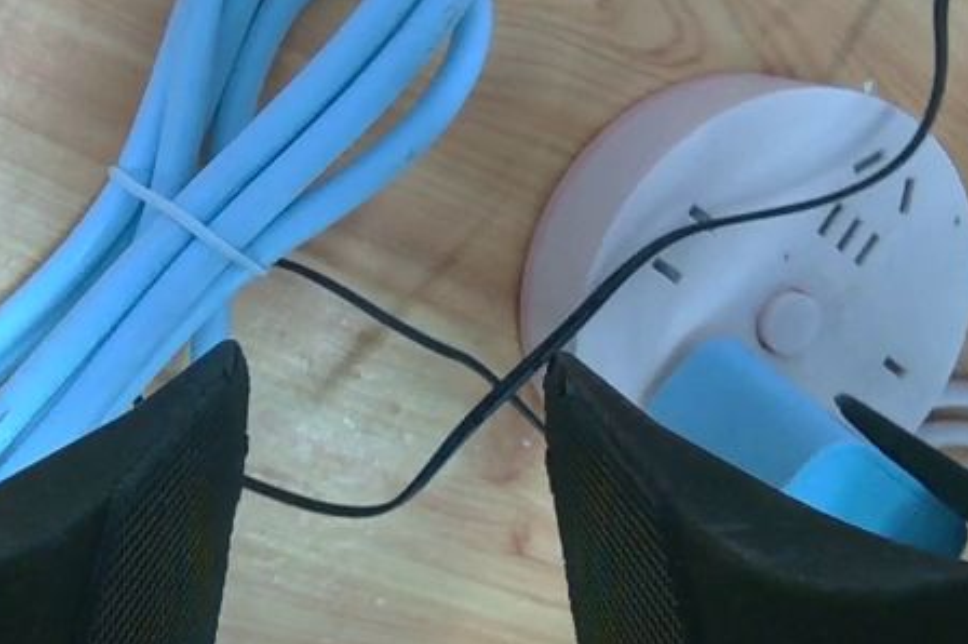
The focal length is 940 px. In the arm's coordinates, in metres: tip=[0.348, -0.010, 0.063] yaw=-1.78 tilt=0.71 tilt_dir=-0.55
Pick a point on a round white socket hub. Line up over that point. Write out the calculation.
Round white socket hub: at (839, 286)
Where the gripper would land: (324, 282)
Offset right in the picture ~ 0.106 m
Offset up in the picture ~ 0.001 m
Picture right, in the arm's axes = (cos(yaw), sin(yaw)) = (cos(-1.78), sin(-1.78)) = (-0.208, -0.978)
Picture up, in the arm's axes = (-sin(yaw), cos(yaw)) = (0.978, -0.208)
Move = offset right * picture right + offset up * picture up = 0.106 * (-0.208, -0.978) + 0.001 * (0.978, -0.208) = (-0.021, -0.104) m
Goal = tip + move = (0.348, -0.010) + (-0.021, -0.104) = (0.327, -0.114) m
Length of the move = sqrt((-0.021)**2 + (-0.104)**2) = 0.106 m
Lined up already (within 0.02 m)? 0.106 >= 0.02, so no
